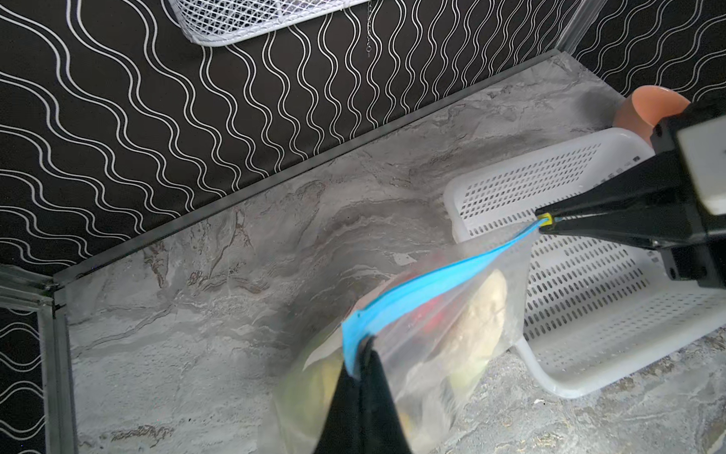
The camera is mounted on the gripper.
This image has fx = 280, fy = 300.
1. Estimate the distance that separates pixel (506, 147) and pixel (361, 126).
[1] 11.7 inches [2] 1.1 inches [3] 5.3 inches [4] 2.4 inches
1
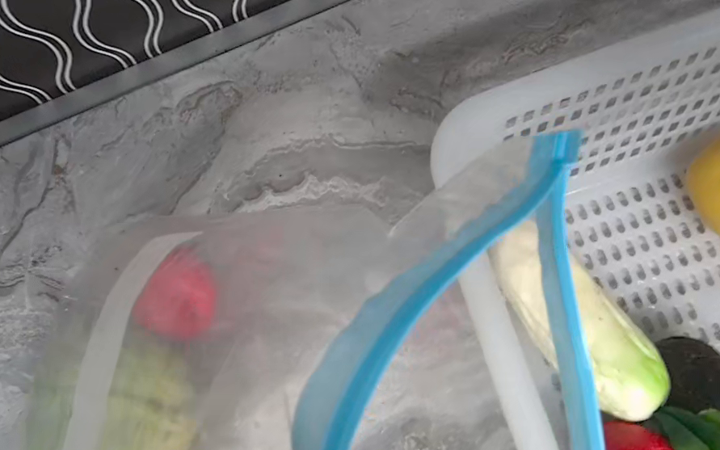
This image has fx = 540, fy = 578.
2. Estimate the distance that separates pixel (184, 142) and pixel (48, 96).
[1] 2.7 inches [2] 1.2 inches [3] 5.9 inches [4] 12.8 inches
3
